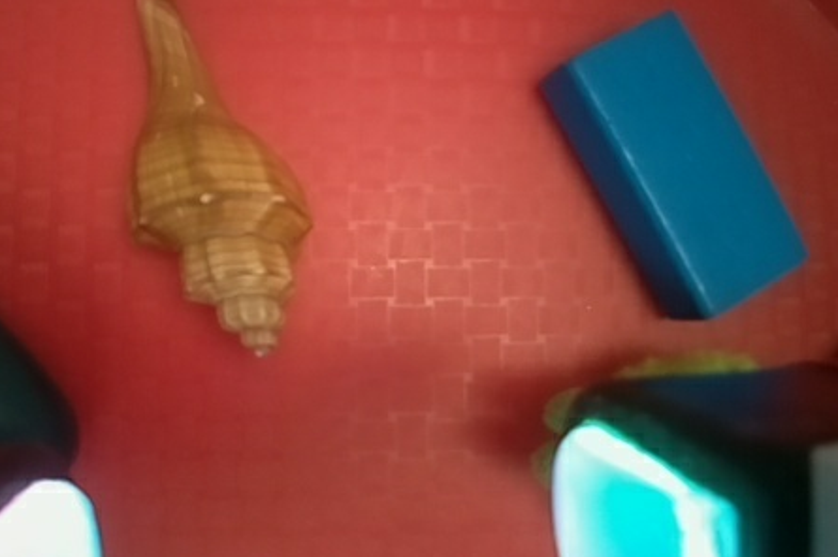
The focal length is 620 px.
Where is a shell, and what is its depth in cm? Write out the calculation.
Pixel: (217, 200)
Opposite edges: (131, 215), (251, 133)
Apparent size = sqrt((251 - 131)**2 + (215 - 133)**2) = 145 px
True size ~ 2.7 cm
Distance = focal length * true size / apparent size = 620 * 2.7 / 145 = 11.5 cm
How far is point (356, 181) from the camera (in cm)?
13.7
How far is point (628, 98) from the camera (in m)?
0.127
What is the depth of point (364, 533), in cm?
13.3
